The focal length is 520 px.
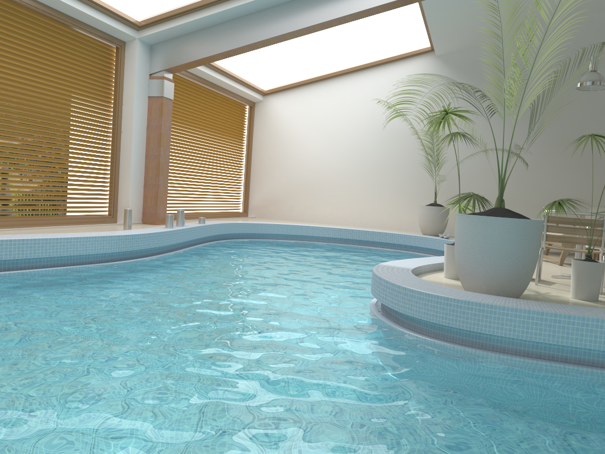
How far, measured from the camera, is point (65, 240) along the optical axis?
5603 mm

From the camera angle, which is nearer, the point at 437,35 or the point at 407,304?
the point at 407,304

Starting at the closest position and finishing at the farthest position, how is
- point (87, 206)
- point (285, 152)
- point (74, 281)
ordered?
point (74, 281)
point (87, 206)
point (285, 152)

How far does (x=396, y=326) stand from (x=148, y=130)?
6472 millimetres

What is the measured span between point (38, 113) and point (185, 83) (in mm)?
4015

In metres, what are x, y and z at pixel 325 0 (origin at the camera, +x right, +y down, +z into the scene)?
(0.35, -3.44, 7.95)

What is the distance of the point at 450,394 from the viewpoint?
2693 mm

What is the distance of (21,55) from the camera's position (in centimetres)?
703

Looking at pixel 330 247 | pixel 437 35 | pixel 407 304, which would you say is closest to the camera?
pixel 407 304

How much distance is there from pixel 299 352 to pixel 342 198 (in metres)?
10.0

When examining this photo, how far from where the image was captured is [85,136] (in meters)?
8.31

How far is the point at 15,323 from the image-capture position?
342cm

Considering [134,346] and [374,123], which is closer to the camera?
[134,346]

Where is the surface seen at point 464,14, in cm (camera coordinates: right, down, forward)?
(305, -401, 989)

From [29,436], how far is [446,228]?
11288 millimetres

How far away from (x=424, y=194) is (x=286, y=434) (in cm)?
1087

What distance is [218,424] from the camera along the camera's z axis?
217 cm

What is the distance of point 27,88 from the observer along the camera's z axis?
7155mm

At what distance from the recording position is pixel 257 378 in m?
2.74

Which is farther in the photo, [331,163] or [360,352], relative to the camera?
[331,163]

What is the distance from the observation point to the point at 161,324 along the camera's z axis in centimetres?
365

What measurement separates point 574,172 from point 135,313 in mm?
10568

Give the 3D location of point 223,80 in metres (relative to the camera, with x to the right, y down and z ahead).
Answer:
(-1.74, -3.20, 11.48)
